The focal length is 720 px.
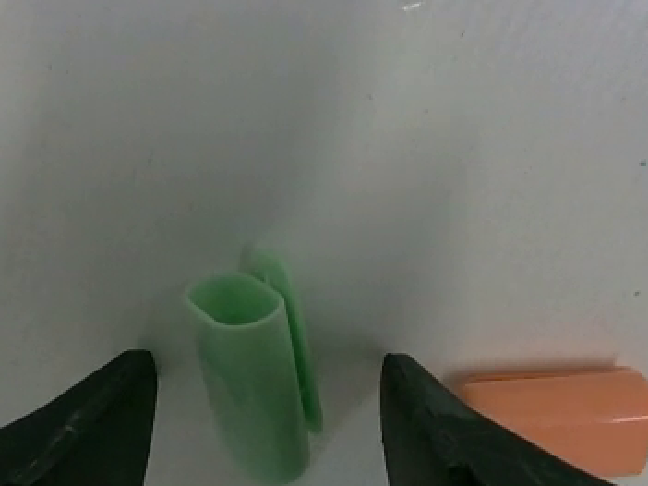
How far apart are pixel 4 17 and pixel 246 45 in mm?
40

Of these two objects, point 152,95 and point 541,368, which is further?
point 541,368

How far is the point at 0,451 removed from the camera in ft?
0.292

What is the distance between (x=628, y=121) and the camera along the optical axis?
13.6cm

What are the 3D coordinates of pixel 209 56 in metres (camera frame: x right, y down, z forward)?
(-0.020, -0.032, 0.124)

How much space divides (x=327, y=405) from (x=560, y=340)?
0.169 feet

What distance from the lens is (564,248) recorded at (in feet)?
0.477

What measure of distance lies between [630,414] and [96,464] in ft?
0.337

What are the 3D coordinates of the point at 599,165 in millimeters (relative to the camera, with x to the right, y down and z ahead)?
(52, -14, 139)

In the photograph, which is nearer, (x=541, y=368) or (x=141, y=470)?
(x=141, y=470)

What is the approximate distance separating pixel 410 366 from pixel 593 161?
5.2 cm

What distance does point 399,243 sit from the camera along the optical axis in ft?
0.464

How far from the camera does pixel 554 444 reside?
14.3cm

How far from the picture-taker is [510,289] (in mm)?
148

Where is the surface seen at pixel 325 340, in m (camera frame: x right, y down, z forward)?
(0.000, 0.020, 0.149)

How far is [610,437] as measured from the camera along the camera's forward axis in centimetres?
14.4

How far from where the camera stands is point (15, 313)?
0.459 feet

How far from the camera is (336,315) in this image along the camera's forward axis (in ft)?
0.480

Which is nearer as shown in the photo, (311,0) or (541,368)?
(311,0)

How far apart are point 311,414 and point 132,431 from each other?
0.045 metres
